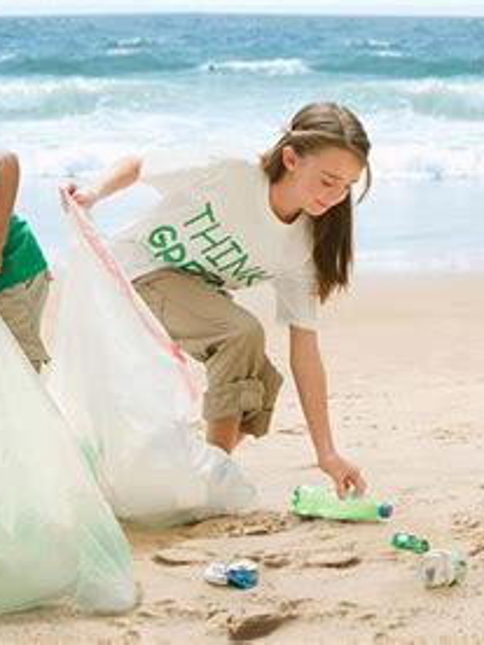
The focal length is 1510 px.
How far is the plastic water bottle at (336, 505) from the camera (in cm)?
352.0
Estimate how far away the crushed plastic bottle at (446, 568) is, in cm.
298.6
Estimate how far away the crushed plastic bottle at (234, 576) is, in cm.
302.0
